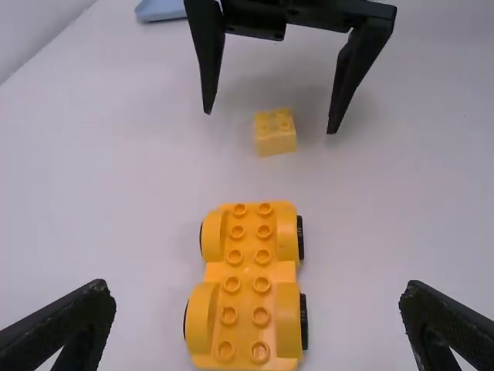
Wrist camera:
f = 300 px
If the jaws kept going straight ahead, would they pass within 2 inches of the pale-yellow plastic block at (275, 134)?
yes

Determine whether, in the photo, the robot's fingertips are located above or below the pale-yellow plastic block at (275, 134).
below

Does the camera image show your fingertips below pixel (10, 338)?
no

